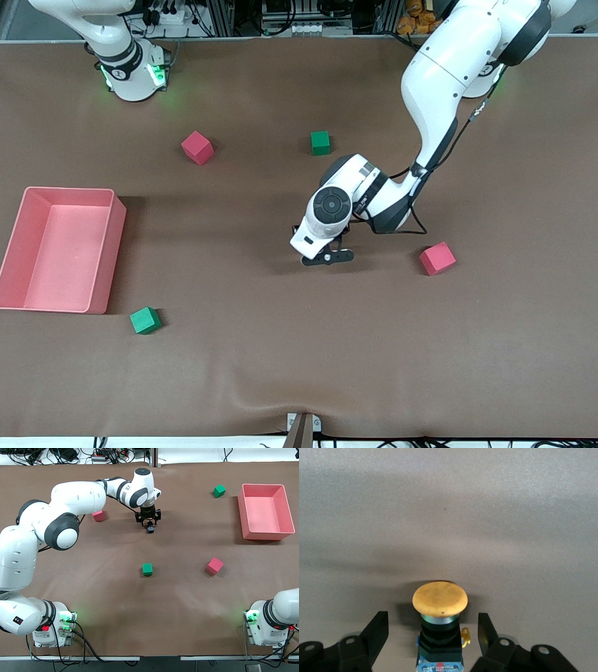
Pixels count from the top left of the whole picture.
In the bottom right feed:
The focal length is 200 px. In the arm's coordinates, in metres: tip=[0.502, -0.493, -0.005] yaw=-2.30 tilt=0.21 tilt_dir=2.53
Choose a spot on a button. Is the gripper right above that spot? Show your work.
Button: at (439, 604)
Going straight down, the gripper lands at: (433, 627)
Offset right in the picture ~ 0.006 m
Offset up in the picture ~ 0.036 m
Picture right, in the arm's axes = (cos(yaw), sin(yaw)) = (cos(-2.30), sin(-2.30)) = (-0.666, -0.746)
Picture up, in the arm's axes = (-sin(yaw), cos(yaw)) = (0.746, -0.666)
Move = offset right * picture right + offset up * picture up = 0.006 * (-0.666, -0.746) + 0.036 * (0.746, -0.666) = (0.023, -0.028) m
Target = tip + move = (0.502, -0.493) + (0.023, -0.028) = (0.525, -0.521) m
Distance to move = sqrt(0.023**2 + (-0.028)**2) = 0.036 m
Lined up (within 0.02 m)? 0.036 >= 0.02, so no
